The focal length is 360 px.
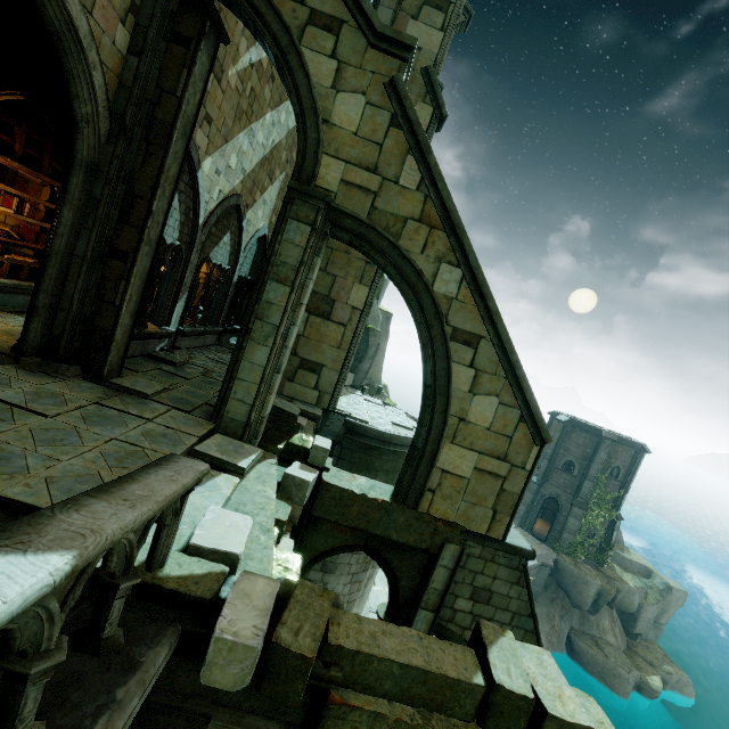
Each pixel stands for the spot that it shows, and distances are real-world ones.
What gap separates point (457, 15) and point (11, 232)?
42.8ft

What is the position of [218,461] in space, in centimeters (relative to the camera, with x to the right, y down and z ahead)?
(-229, 152, 570)

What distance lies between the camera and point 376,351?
18703mm

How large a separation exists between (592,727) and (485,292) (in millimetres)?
5724

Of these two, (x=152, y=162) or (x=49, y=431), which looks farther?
(x=152, y=162)

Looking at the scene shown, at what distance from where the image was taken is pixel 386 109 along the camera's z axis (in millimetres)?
6391

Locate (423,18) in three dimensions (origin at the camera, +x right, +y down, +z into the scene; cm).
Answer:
(163, -961, 1013)

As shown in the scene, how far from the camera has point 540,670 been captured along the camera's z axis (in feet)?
11.9

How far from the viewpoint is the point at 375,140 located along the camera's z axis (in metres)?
6.44

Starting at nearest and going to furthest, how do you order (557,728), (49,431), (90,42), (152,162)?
(557,728), (49,431), (90,42), (152,162)

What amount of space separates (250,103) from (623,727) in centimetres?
3859

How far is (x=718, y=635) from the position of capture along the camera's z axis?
49.1m

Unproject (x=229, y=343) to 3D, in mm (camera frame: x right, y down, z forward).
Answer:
(-6058, -946, 16359)

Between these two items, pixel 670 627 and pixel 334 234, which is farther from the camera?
pixel 670 627

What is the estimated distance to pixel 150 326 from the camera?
999cm

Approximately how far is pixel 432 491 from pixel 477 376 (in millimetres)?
2438

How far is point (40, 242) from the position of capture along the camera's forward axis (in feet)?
31.9

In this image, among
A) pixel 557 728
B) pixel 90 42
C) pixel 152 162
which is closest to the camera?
pixel 557 728

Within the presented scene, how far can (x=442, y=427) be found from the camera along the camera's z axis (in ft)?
23.3

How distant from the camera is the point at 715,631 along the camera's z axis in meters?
50.1

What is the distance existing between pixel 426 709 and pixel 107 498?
3.20 meters

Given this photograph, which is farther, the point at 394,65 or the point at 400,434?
the point at 400,434

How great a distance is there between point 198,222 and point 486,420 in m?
9.33
